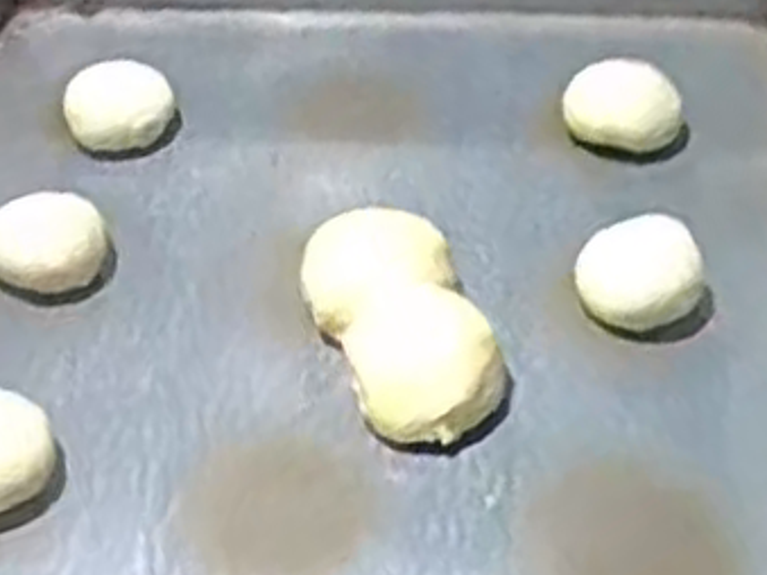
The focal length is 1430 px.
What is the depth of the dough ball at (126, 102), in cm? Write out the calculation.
Endpoints: (61, 108), (177, 108)
Real size ≈ 5.8 cm
Apparent size = 177 − 61 = 116 px
Depth = focal length × real size / apparent size = 1430 × 5.8 / 116 = 71.5 cm
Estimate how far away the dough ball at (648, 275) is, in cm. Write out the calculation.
Endpoints: (573, 275), (706, 275)
Real size ≈ 5.5 cm
Apparent size = 706 − 573 = 133 px
Depth = focal length × real size / apparent size = 1430 × 5.5 / 133 = 59.1 cm
